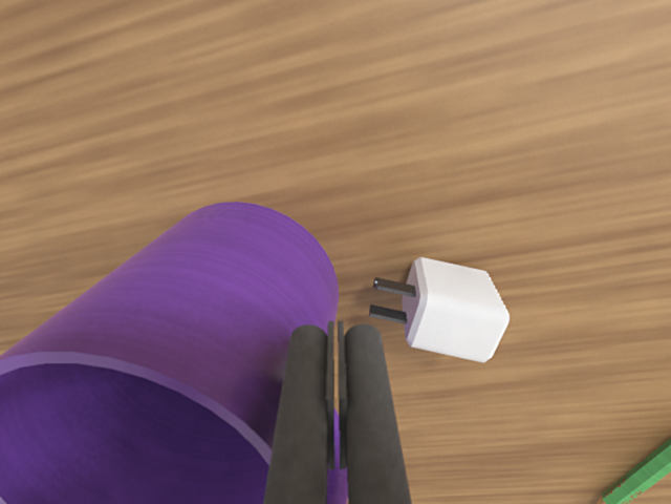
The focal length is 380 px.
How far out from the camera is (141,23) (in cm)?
13.5

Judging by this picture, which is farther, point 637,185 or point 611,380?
point 611,380

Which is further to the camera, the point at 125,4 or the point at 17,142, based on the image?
the point at 17,142

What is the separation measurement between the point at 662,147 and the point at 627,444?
0.505 ft

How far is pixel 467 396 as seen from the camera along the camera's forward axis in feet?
0.633

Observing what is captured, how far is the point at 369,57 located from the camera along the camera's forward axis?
13.1cm

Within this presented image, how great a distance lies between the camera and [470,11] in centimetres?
12.2

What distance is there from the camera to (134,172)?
0.524 ft

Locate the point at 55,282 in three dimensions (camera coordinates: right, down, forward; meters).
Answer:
(-0.142, 0.016, 0.191)

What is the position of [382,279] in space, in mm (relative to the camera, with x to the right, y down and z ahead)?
(18, 11, 145)

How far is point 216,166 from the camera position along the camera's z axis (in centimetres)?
15.5

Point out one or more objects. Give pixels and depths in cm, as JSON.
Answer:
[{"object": "mug", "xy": [181, 337], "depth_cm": 8.5}, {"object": "charger", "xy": [447, 310], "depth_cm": 13.1}]

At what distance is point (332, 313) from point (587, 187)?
0.109 metres

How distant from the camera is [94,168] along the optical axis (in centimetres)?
16.1

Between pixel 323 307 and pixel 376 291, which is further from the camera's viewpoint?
pixel 376 291

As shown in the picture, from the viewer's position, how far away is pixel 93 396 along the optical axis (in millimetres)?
136
